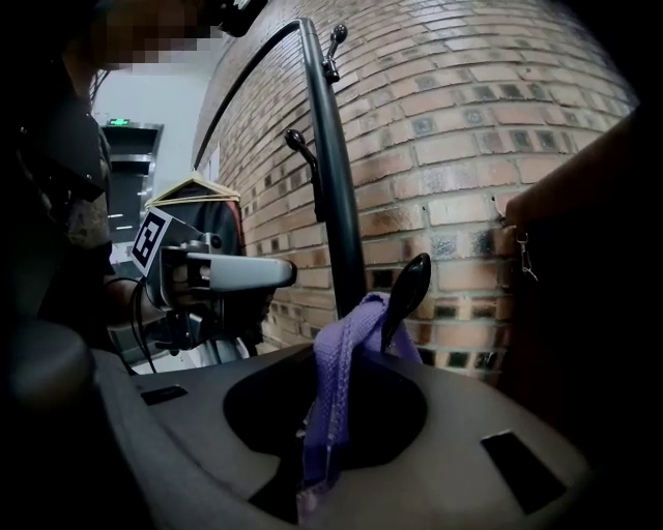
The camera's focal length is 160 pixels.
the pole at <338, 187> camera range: 10 centimeters.
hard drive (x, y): Hard drive not found.
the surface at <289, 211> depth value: 48 centimeters.
